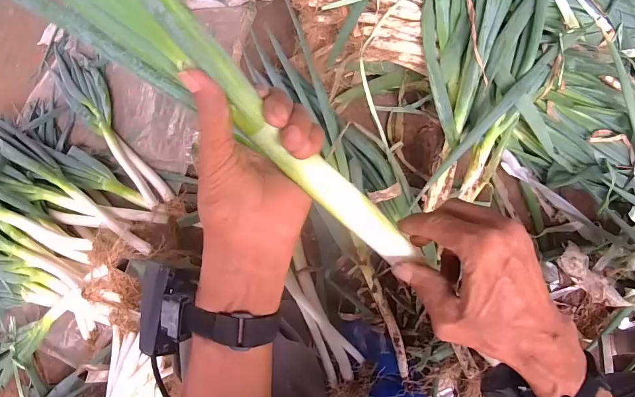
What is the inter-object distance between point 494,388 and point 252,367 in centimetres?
19.0

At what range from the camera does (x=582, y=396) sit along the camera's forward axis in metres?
0.220

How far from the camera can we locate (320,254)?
0.856 metres

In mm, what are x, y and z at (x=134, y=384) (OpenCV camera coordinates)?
(-317, 322, 603)

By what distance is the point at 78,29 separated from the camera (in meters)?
0.250

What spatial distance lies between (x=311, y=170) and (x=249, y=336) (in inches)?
4.74

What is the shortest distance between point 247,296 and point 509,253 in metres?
0.175

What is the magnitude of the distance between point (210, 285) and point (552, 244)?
2.566ft

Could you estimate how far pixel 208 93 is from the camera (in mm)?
238

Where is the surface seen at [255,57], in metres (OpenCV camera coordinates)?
(-0.165, -0.380, 1.044)

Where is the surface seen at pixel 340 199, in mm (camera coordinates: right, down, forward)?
(16, 1, 286)

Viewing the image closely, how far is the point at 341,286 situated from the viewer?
815 mm

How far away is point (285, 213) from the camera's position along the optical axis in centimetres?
27.1

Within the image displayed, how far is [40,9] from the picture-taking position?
0.245 meters

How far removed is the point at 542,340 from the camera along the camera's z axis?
232 mm

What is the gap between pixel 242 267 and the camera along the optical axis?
0.260m
